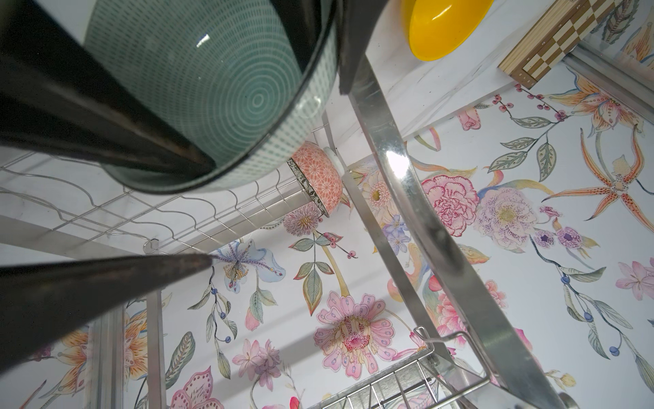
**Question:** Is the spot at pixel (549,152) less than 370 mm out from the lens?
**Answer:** No.

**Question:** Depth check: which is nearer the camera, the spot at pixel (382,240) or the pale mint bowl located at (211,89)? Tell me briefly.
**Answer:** Pretty sure it's the pale mint bowl located at (211,89).

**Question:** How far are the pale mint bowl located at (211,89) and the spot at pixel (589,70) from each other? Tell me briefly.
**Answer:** It comes to 793 mm.

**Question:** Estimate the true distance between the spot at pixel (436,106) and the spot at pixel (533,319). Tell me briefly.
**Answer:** Best guess: 400 mm.

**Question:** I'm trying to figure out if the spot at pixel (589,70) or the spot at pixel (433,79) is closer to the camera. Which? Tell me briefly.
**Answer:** Closer: the spot at pixel (433,79)

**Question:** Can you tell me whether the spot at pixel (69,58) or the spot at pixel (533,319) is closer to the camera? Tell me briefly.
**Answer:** The spot at pixel (69,58), it seems.

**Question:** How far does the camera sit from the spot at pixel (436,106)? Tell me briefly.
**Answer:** Close to 465 mm.

